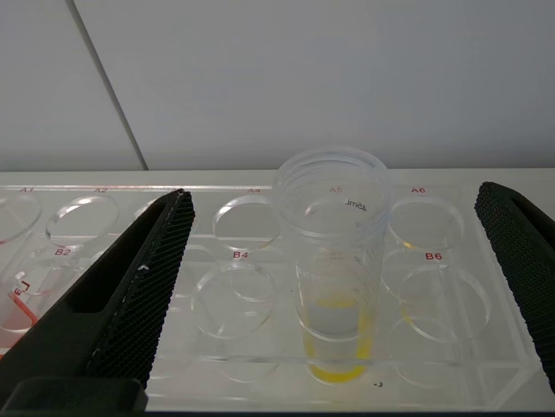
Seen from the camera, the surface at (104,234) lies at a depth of 26.3 centimetres.
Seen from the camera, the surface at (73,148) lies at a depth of 31.7 centimetres.
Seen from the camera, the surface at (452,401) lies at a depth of 16.3 centimetres.
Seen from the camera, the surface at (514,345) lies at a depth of 17.8 centimetres.
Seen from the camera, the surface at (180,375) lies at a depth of 18.3 centimetres.
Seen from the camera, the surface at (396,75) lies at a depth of 24.7 centimetres.
